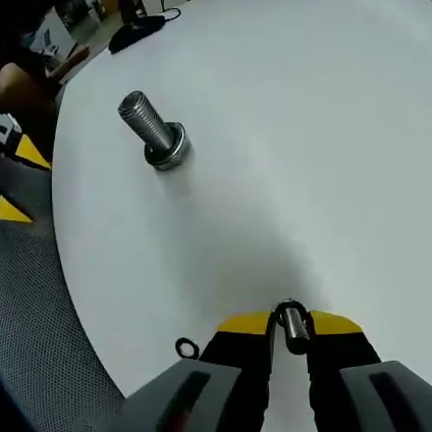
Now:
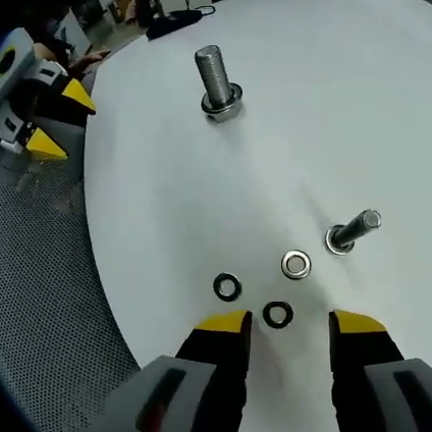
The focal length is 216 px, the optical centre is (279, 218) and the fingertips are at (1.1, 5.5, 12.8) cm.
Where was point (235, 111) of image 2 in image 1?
[181, 156]
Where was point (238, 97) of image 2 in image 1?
[182, 140]
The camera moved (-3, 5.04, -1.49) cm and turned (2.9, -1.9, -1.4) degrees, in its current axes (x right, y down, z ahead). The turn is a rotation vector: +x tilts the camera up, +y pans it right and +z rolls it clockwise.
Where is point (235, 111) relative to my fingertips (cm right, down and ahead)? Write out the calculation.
Same point in image 1: (181, 156)
Lens distortion: too large to triangulate
Estimated depth ≈ 16.6 cm
Right of the camera ≈ -3.8 cm
Down from the camera ≈ -9.2 cm
From the fingertips = (right, down, depth) - fingertips = (-3.8, -9.2, 16.6) - (1.1, 5.5, 12.8) = (-4.9, -14.7, 3.8) cm
Between the fingers? no
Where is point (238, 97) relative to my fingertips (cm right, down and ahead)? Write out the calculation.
Same point in image 1: (182, 140)
Lens distortion: too large to triangulate
Estimated depth ≈ 15.7 cm
Right of the camera ≈ -3.4 cm
Down from the camera ≈ -10.1 cm
From the fingertips = (right, down, depth) - fingertips = (-3.4, -10.1, 15.7) - (1.1, 5.5, 12.8) = (-4.5, -15.6, 2.9) cm
Between the fingers? no
